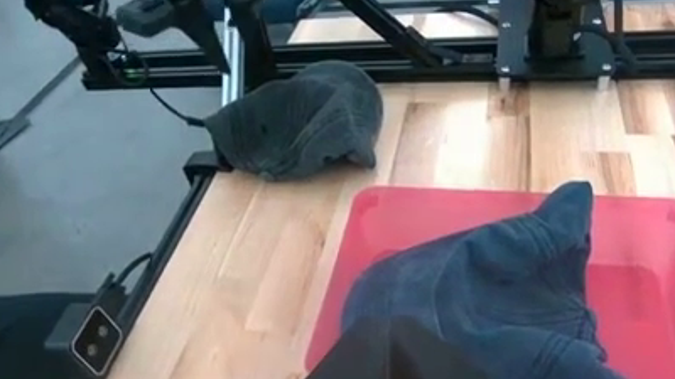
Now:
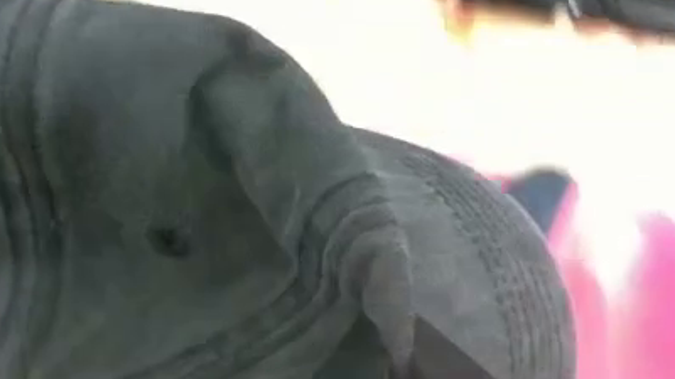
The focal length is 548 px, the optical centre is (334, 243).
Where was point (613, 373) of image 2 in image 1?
[671, 341]
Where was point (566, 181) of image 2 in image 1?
[590, 195]
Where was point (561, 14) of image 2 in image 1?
[603, 79]
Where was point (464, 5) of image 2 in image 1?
[520, 90]
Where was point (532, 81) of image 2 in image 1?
[582, 134]
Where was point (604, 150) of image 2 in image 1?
[652, 175]
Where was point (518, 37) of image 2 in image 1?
[567, 104]
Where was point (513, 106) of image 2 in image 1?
[567, 156]
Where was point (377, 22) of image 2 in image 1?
[449, 116]
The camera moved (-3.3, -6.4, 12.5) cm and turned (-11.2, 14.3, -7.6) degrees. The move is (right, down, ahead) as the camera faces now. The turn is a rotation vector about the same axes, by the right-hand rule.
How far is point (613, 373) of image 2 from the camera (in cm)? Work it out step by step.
Match in image 1: (671, 341)
Lens distortion: small
Corrected for the turn = (671, 341) rotated by (11.2, -14.3, 7.6) degrees = (493, 258)
Parallax in x = 493 - 613 = -120 px
Pixels from centre = 493 - 334 = 159 px
Depth = (focal length * move right - pixels from centre * move ahead) / parallax = (548 * (-3.3) - 159 * 12.5) / (-120) = (-1808.4 - 1987.5) / (-120) = -3795.9 / (-120) = 31.6 cm
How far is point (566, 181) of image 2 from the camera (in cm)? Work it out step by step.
Match in image 1: (590, 195)
Lens distortion: small
Corrected for the turn = (590, 195) rotated by (11.2, -14.3, 7.6) degrees = (454, 116)
Parallax in x = 454 - 566 = -112 px
Pixels from centre = 454 - 334 = 120 px
Depth = (focal length * move right - pixels from centre * move ahead) / parallax = (548 * (-3.3) - 120 * 12.5) / (-112) = (-1808.4 - 1500) / (-112) = -3308.4 / (-112) = 29.5 cm
